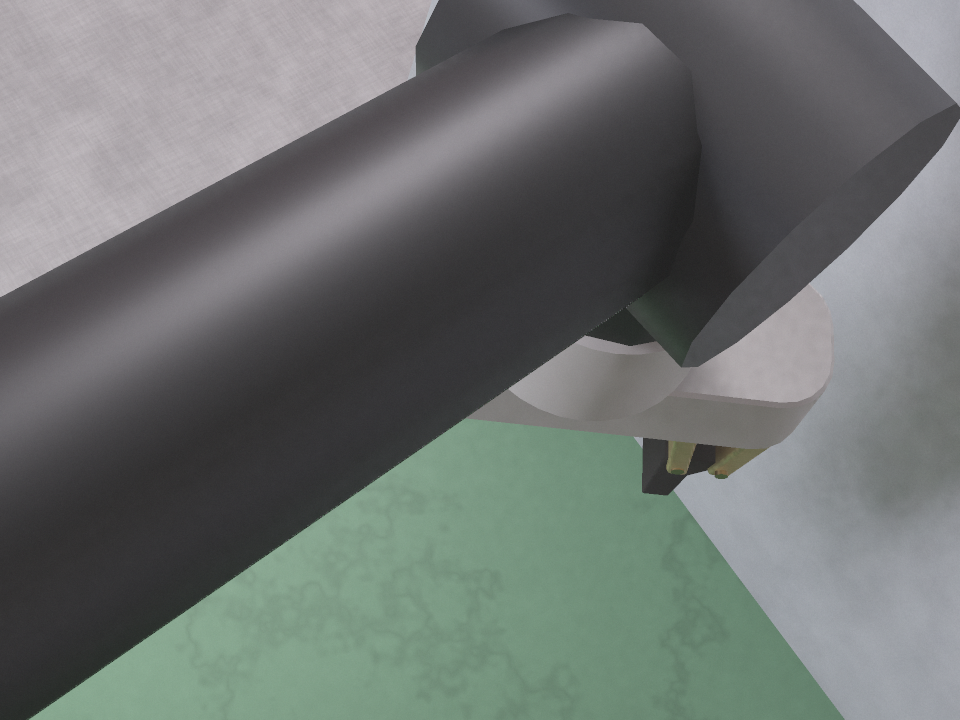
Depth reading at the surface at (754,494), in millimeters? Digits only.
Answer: 849
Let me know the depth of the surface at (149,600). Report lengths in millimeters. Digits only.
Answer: 360
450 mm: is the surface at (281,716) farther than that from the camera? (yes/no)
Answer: Yes
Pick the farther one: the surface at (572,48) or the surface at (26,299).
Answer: surface at (572,48)
